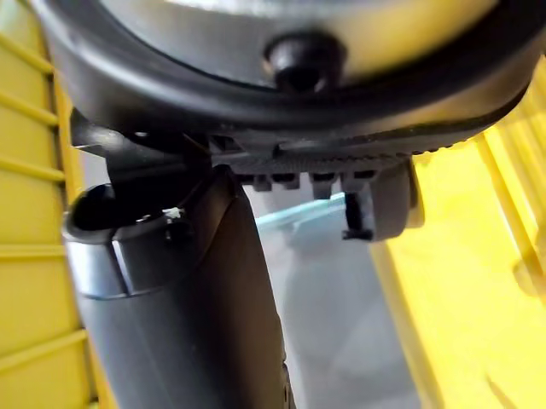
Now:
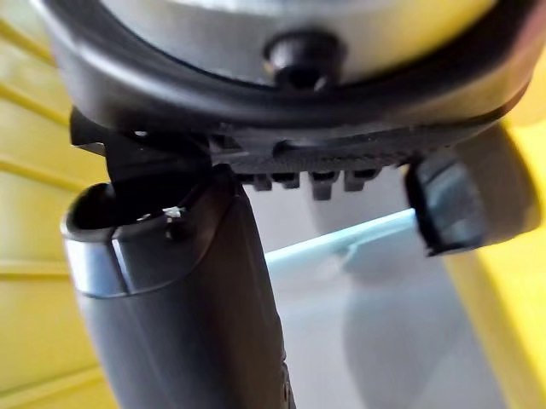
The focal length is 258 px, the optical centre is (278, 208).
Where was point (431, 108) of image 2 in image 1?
on the gripper
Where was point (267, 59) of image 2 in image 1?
moved
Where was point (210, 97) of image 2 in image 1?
moved
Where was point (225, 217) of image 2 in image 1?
on the gripper
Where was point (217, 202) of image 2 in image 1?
on the gripper
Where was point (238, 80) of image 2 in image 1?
moved
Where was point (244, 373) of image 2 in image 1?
on the gripper
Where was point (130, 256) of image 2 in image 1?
on the gripper
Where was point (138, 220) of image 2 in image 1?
on the gripper
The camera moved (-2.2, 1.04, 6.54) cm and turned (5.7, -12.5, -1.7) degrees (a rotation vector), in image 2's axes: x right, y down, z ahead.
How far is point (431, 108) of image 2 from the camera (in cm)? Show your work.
Same point in image 1: it moves with the camera, so can't triangulate
Estimated depth ≈ 6.5 cm
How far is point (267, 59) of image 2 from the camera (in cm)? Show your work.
Same point in image 1: it moved, so can't triangulate
Estimated depth ≈ 6.0 cm
